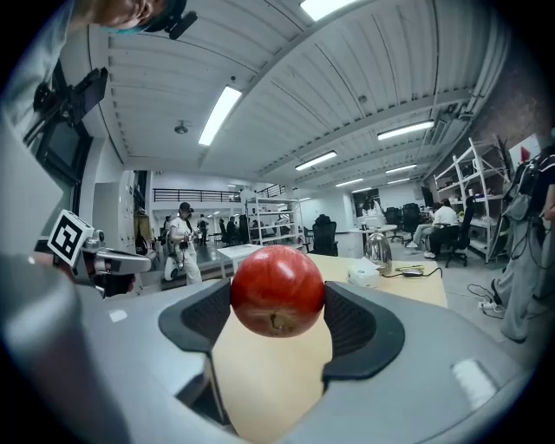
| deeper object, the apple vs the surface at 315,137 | The surface at 315,137. |
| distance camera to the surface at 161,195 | 19.0 feet. |
